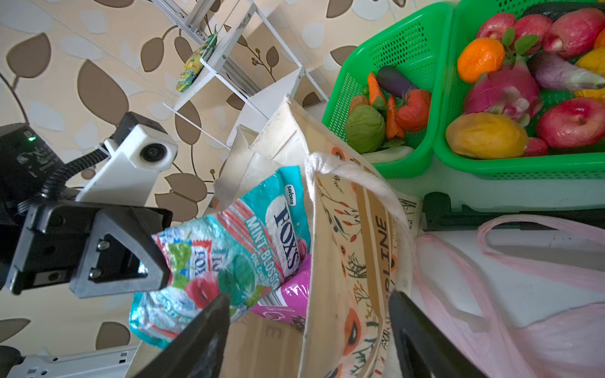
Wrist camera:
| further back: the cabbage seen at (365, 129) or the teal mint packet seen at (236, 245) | cabbage |
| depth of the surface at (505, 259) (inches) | 10.2 |
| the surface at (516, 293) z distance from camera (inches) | 10.1 |
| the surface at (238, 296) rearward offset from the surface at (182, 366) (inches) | 4.0 |
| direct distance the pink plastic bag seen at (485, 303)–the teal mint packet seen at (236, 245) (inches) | 12.2 |
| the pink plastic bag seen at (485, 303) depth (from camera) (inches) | 10.5 |
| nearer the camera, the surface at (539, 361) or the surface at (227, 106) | surface at (539, 361) |
